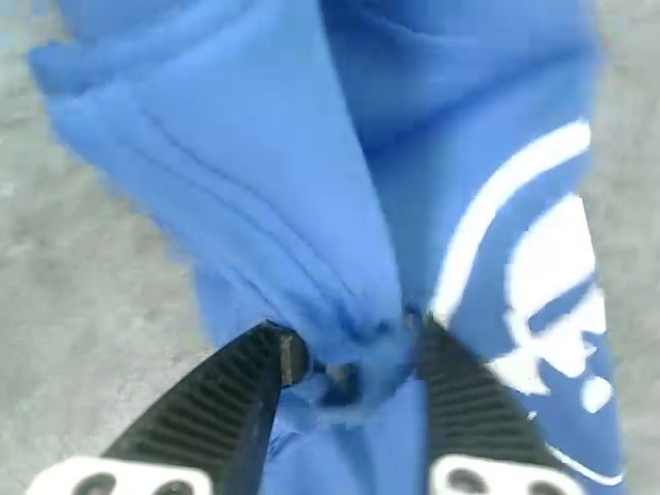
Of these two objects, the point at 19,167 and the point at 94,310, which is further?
the point at 94,310

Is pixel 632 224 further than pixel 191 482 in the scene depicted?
Yes

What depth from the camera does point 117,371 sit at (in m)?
0.166

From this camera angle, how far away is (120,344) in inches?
6.32

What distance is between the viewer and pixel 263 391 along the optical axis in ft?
0.327

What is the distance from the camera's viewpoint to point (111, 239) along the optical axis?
0.143 metres

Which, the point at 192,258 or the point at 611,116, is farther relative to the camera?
the point at 192,258

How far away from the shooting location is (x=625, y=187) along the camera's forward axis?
0.426 feet

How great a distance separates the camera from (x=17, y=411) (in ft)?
0.579

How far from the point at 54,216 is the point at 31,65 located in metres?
0.043

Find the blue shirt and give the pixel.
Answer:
(258, 175)

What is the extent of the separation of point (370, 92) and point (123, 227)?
83 millimetres

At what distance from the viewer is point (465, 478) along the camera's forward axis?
74 millimetres

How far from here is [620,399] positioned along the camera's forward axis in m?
0.164

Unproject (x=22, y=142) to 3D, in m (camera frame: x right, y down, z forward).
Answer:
(-0.085, -0.029, 0.131)

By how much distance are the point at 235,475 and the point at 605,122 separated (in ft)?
0.398

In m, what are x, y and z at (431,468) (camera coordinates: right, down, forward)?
(0.017, 0.036, 0.076)

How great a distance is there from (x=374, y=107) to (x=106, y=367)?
12.7 cm
